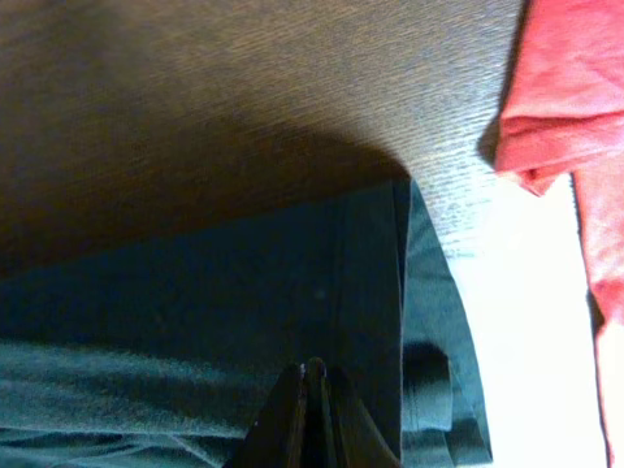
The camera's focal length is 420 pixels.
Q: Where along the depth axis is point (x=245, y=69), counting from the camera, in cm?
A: It's roughly 17.2 cm from the lens.
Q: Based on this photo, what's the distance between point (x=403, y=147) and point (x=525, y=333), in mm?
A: Estimated: 137 mm.
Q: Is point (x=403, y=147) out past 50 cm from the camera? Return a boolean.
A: false
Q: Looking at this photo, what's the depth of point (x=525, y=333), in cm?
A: That's 24.0 cm.
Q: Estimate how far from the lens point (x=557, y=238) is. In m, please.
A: That's 0.205 m.
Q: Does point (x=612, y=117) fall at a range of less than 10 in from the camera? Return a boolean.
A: true
